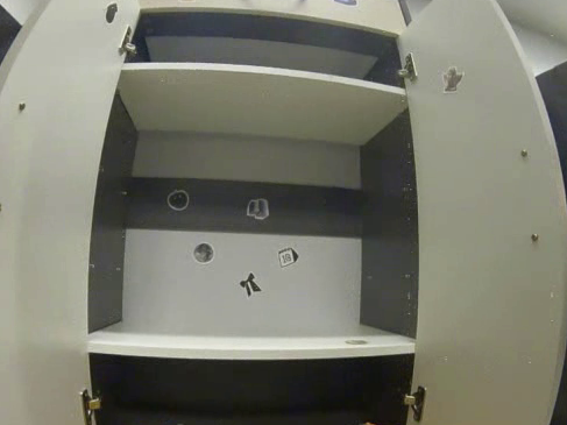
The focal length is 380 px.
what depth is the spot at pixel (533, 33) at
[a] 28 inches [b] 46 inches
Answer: b
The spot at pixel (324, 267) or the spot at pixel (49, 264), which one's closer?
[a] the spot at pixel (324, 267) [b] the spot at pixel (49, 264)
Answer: b
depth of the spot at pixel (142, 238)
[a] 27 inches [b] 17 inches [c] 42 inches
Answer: a
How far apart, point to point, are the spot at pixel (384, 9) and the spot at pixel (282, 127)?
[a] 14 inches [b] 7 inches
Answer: a
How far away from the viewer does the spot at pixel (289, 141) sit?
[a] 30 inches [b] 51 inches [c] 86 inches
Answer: a
